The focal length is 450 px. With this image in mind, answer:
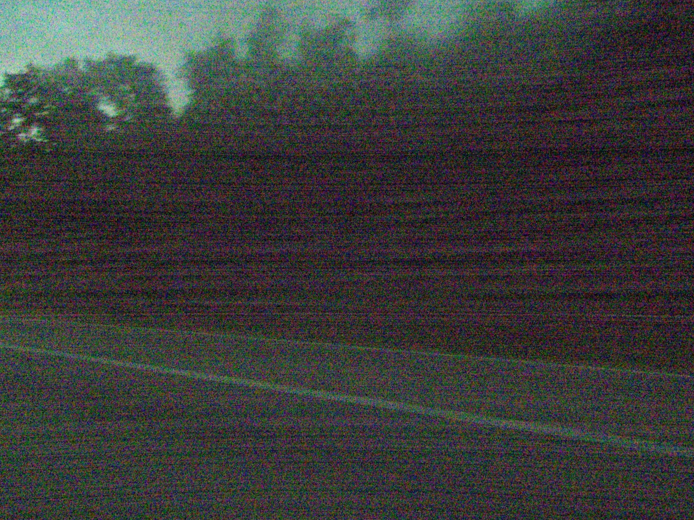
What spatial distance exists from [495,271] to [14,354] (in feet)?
39.0

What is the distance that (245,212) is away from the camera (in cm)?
1803

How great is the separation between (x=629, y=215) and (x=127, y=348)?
12438 millimetres

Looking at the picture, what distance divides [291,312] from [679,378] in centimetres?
775

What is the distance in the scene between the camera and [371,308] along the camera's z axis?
1272 centimetres

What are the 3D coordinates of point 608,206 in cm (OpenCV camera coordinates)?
(690, -136, 1248)

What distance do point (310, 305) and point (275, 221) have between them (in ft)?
16.9

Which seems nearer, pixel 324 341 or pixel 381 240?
pixel 324 341

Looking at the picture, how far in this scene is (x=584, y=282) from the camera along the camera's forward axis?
1212cm

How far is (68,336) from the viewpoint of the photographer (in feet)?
36.4

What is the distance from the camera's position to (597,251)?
12531 mm

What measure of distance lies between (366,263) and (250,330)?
5.26 m

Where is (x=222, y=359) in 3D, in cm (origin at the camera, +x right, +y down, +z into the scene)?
(-230, 177, 816)

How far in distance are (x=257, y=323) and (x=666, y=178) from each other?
36.3 feet

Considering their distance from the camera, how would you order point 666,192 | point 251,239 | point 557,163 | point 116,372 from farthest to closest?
1. point 251,239
2. point 557,163
3. point 666,192
4. point 116,372

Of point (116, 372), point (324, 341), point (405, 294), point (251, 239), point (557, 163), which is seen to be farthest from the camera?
point (251, 239)

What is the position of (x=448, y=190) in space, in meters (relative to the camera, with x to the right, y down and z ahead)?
(3.12, -2.04, 14.25)

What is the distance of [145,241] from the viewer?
21.1 metres

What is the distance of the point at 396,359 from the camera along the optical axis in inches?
326

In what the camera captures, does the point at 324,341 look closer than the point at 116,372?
No

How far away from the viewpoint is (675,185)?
11632mm

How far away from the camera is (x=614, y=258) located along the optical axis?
1184 centimetres

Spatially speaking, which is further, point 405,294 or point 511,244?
point 405,294
